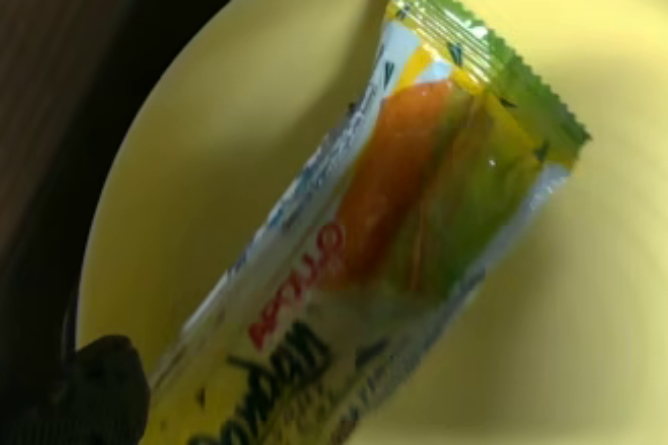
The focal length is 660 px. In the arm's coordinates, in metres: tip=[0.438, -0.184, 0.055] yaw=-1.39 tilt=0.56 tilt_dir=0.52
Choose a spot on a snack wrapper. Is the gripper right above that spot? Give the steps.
Snack wrapper: pixel (427, 179)
Going straight down, the gripper lands at: (468, 308)
Offset right in the image ≈ -0.008 m
Offset up in the image ≈ 0.028 m
Image right, in the arm's axes = (cos(yaw), sin(yaw)) = (cos(-1.39), sin(-1.39)) = (0.180, -0.984)
Image up, in the arm's axes = (-sin(yaw), cos(yaw)) = (0.984, 0.180)
Move = offset right × image right + offset up × image up = -0.008 × (0.180, -0.984) + 0.028 × (0.984, 0.180) = (0.026, 0.013) m
Goal = tip + move = (0.438, -0.184) + (0.026, 0.013) = (0.464, -0.171) m
Length of the move = √(0.026² + 0.013²) = 0.029 m
Lined up (within 0.02 m)? 0.029 ≥ 0.02, so no
